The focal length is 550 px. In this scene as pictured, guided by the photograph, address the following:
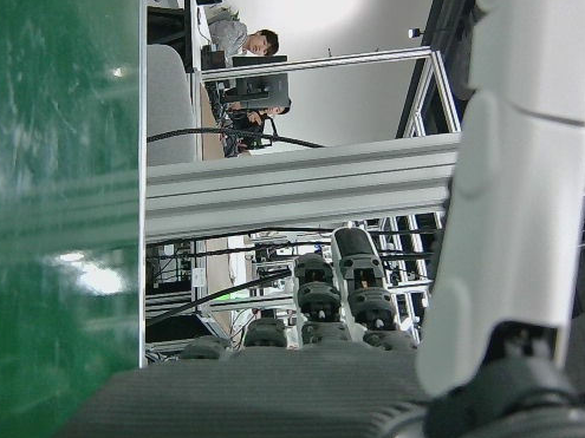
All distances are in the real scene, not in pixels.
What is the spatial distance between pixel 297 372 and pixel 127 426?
6.9cm

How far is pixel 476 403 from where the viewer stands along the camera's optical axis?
17.9 centimetres

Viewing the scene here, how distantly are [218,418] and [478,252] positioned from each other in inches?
4.27

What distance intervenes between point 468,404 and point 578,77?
12.2 cm

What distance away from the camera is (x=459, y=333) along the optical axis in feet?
0.64

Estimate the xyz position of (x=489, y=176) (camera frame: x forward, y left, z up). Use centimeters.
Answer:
(20.1, -7.1, 1.5)

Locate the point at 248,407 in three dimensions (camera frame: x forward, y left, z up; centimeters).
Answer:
(19.6, 1.6, -6.7)

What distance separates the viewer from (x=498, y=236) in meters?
0.20

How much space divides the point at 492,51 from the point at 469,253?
80 millimetres

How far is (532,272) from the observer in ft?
0.63

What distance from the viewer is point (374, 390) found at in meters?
0.21

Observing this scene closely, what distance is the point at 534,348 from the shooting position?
0.19 metres

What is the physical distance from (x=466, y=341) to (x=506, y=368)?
0.68 inches

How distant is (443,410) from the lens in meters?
0.19

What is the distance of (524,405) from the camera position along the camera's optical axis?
0.17m

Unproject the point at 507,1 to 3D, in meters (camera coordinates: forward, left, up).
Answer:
(0.213, -0.083, 0.084)

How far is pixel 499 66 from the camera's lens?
0.21m

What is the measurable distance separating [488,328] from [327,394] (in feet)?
0.20
